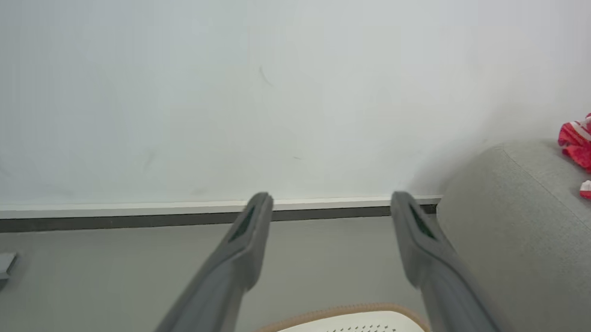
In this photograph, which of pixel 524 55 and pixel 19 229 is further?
pixel 19 229

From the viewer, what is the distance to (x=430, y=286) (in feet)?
0.226

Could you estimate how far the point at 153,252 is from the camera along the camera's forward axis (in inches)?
25.46

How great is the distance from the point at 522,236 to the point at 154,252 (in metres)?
0.710

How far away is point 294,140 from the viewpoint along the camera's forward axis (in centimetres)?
62.4

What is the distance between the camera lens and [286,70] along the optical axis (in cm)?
53.1

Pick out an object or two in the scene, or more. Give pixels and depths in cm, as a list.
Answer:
- light grey sofa (540, 260): 41.2 cm

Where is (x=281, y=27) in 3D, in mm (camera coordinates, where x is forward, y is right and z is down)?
(486, -21, -225)

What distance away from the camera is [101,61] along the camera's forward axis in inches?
18.98

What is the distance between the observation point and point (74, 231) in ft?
2.185

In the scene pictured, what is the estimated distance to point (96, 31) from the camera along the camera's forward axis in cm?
45.6

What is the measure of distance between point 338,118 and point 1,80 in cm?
55.6

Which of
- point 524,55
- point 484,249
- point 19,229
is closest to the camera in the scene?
point 484,249

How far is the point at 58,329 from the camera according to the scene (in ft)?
1.660

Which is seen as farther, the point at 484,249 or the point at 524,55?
the point at 524,55

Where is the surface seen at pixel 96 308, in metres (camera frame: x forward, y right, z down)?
(0.543, -0.357, 0.257)

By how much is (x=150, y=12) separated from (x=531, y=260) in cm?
70.3

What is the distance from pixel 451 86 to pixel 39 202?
2.882 ft
